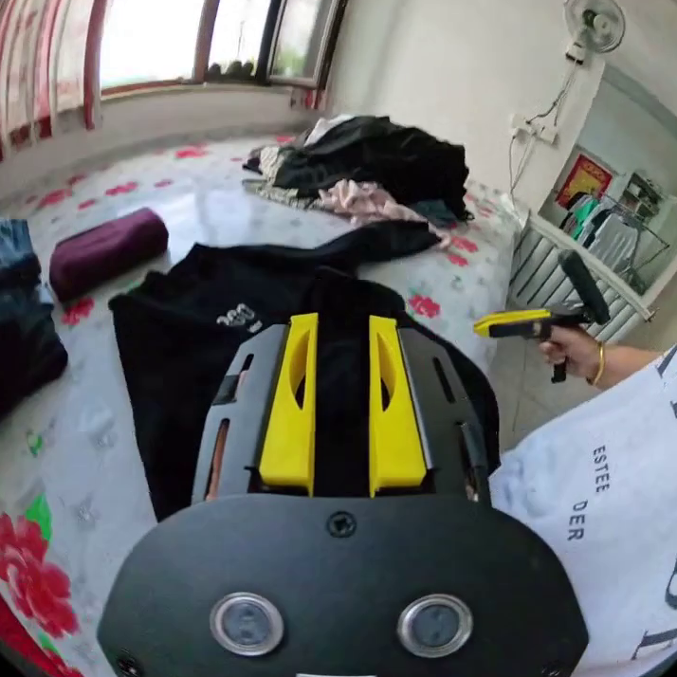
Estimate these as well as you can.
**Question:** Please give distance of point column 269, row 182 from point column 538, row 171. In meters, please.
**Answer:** ~2.07 meters

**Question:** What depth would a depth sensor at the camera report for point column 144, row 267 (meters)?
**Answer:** ~0.54 meters

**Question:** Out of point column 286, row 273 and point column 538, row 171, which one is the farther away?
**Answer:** Point column 538, row 171

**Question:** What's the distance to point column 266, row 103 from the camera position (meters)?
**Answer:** ~1.69 meters

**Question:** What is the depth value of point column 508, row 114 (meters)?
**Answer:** ~1.29 meters

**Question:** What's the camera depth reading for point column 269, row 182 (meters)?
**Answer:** ~0.95 meters

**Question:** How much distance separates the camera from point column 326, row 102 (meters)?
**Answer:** ~1.91 meters

